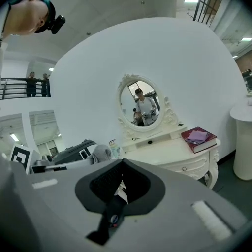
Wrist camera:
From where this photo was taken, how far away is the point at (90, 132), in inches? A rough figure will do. Maybe 46 inches.
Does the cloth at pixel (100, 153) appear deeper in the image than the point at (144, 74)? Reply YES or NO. NO
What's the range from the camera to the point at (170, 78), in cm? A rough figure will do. Close to 65 centimeters.
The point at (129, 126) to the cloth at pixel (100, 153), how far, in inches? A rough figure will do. Best guess: 30 inches.
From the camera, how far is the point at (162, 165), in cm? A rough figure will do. About 44 centimeters.
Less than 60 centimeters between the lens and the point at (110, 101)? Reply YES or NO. NO
